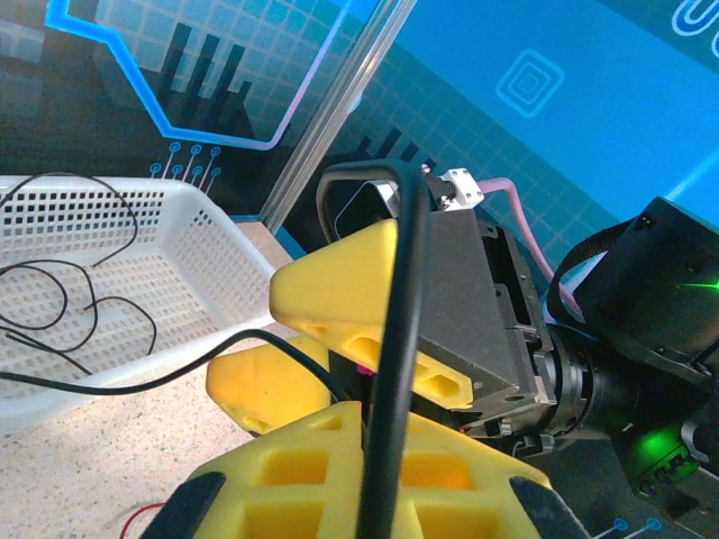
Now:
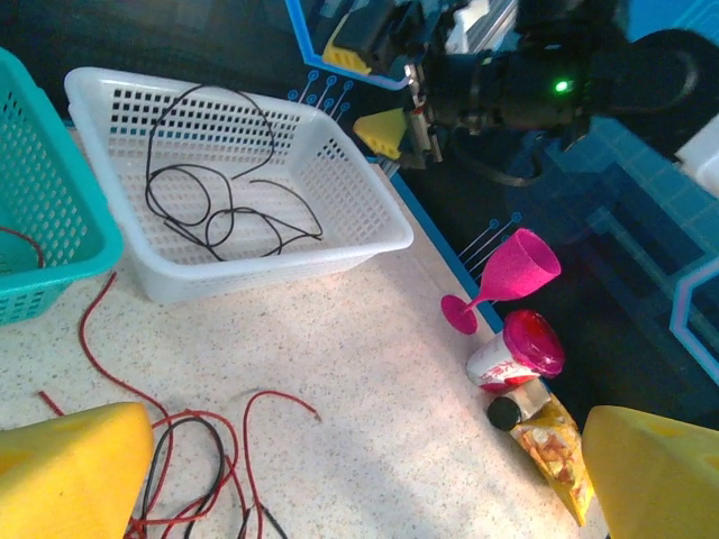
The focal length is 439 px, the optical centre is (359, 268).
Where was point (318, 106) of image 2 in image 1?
[185, 175]
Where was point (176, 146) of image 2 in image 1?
[19, 243]
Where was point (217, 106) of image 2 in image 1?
[63, 195]
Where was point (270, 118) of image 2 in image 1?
[129, 198]
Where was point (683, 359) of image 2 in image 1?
hidden
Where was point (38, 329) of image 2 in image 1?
out of view
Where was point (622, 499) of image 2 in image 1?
on the gripper
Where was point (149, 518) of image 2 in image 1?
out of view
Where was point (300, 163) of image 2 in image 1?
[171, 238]
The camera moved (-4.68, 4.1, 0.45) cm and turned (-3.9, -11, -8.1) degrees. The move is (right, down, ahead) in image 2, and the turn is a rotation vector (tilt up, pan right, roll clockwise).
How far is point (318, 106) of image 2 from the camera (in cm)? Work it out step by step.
Match in image 1: (185, 175)
Lens distortion: small
With the camera's turn undone = (185, 175) rotated by (3.9, 11, 8.1) degrees = (290, 132)
Disparity in x = 290 - 318 = -28 px
Pixels from centre = 290 - 359 = -69 px
Depth = (focal length * move right - pixels from centre * move ahead) / disparity = (439 * (-4.68) - (-69) * 0.45) / (-28) = (-2054.52 - (-31.05)) / (-28) = -2023.47 / (-28) = 72.3 cm
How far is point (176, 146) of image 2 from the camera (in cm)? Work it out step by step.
Match in image 1: (19, 243)
Lens distortion: small
With the camera's turn undone = (19, 243) rotated by (3.9, 11, 8.1) degrees = (143, 180)
Disparity in y = 180 - 146 = 34 px
Pixels from centre = 180 - 268 = -88 px
Depth = (focal length * move down - pixels from centre * move ahead) / disparity = (439 * 4.1 - (-88) * 0.45) / 34 = (1799.9 - (-39.6)) / 34 = 1839.5 / 34 = 54.1 cm
